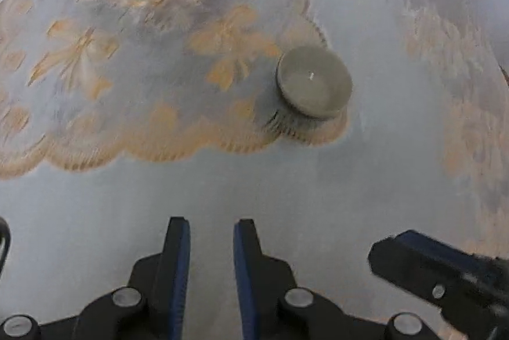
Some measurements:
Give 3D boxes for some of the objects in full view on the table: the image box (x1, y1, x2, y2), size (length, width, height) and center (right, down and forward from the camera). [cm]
- small gray bowl: [276, 45, 353, 120]; [5.8, 4.6, 2.7]; [4.6, -6.5, 26.7] cm

